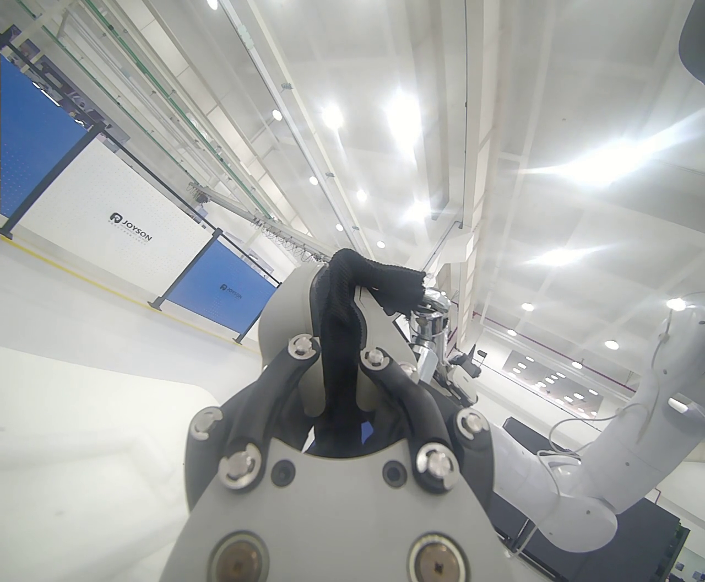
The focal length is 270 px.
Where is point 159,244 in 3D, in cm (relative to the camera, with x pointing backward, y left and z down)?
(-272.4, 193.8, -49.4)

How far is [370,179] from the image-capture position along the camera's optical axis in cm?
455.0

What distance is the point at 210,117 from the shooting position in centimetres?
510.1

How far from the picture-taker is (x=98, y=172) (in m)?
2.150

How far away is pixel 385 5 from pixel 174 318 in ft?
13.495

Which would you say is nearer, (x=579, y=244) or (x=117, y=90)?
(x=579, y=244)

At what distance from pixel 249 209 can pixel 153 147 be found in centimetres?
221.9

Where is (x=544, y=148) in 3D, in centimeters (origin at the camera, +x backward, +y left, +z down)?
(-286.5, -231.5, -162.8)

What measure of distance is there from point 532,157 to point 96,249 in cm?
481.1

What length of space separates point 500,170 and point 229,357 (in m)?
4.239

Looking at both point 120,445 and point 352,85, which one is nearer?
point 120,445

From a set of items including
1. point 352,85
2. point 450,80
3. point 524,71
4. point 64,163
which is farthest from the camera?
point 352,85

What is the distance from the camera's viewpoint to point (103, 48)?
3.740 metres

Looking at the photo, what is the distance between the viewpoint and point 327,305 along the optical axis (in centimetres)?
11.5

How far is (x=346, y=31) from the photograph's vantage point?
114.53 inches

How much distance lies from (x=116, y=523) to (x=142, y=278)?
3.186m

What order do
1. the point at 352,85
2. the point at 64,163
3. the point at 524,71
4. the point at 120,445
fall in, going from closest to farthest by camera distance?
the point at 120,445 < the point at 64,163 < the point at 524,71 < the point at 352,85

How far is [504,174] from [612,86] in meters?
1.383

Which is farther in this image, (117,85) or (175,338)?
(117,85)

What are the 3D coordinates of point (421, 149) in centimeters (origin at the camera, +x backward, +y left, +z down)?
(-361.9, -109.5, -197.7)

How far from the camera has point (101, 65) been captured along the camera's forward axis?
385.5cm

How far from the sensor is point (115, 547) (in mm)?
241

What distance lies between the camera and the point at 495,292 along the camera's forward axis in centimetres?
531.5
